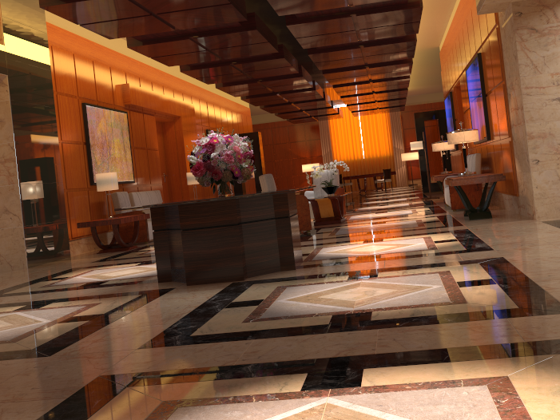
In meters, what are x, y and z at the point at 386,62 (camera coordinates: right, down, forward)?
(2.52, -3.50, 16.56)

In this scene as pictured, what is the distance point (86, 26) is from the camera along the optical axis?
390 inches

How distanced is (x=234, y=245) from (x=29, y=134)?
5.59 meters

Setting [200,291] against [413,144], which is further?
[413,144]

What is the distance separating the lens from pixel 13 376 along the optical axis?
3.64 m

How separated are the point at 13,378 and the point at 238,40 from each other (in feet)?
29.8

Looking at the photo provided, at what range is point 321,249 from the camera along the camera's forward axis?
814cm

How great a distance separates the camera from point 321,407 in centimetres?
257

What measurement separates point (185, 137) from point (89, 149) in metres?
5.65

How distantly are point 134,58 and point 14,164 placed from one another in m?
6.00

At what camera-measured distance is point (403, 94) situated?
23.4 metres

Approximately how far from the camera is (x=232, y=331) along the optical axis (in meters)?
4.09

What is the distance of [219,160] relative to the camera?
6.76 metres

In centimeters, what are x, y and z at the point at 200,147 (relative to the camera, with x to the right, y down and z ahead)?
(-76, -60, 674)

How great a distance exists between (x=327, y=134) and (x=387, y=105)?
22.7 feet

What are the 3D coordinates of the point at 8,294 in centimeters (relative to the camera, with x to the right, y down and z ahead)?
(-272, 84, 727)

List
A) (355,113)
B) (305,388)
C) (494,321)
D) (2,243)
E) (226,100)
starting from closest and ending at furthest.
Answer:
(305,388) → (494,321) → (2,243) → (226,100) → (355,113)

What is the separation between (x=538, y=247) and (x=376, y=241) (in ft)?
8.09

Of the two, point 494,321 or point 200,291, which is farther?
point 200,291

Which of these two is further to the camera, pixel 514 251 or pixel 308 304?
pixel 514 251

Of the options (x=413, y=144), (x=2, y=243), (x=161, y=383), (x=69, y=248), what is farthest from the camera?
(x=413, y=144)

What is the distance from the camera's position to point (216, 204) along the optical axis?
6.22m

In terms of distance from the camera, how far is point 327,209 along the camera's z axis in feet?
40.0
